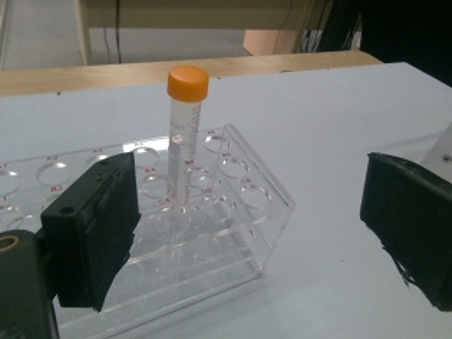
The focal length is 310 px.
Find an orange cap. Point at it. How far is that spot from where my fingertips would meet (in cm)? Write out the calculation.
Where the fingertips would meet: at (245, 172), depth ≈ 11.2 cm
Orange cap: at (190, 76), depth ≈ 15.7 cm
Forward = object depth - fingertip depth = 15.7 - 11.2 = 4.5 cm
Right of the fingertips ≈ -2.4 cm
Down from the fingertips ≈ -4.7 cm
Total distance = sqrt(forward^2 + right^2 + down^2) = sqrt(4.5^2 + (-2.4)^2 + (-4.7)^2) = 6.9 cm
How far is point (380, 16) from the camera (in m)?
1.29
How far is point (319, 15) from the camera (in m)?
1.71
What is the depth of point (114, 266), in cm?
7.7
